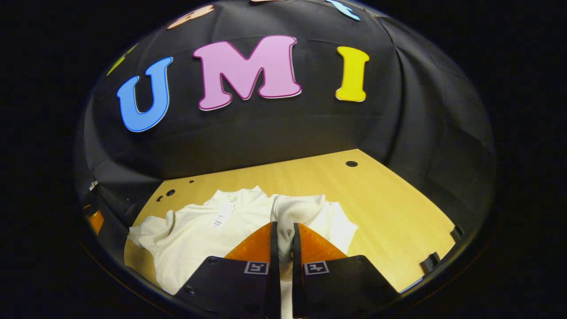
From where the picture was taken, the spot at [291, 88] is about 0.440m away.
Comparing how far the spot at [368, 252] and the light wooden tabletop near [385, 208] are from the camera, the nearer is the spot at [368, 252].
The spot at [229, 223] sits 0.347m from the camera.
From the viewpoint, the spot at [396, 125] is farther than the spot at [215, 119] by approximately 0.122m.
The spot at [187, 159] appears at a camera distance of 0.541m.
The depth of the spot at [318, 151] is 0.663m.
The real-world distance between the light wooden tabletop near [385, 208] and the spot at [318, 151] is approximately 0.427m.
